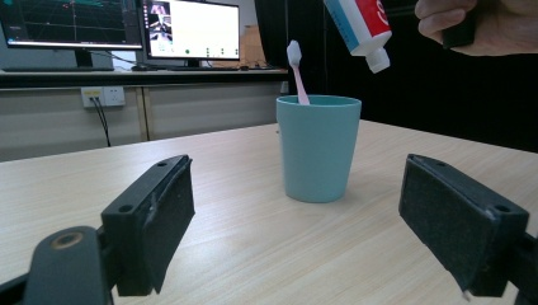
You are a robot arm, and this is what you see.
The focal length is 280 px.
true width of the teal plastic mug located at 319,125	7 cm
estimated 3D distance, the teal plastic mug located at 319,125 to the toothbrush located at 293,50	12 cm
the toothbrush located at 293,50 z-depth	32 cm
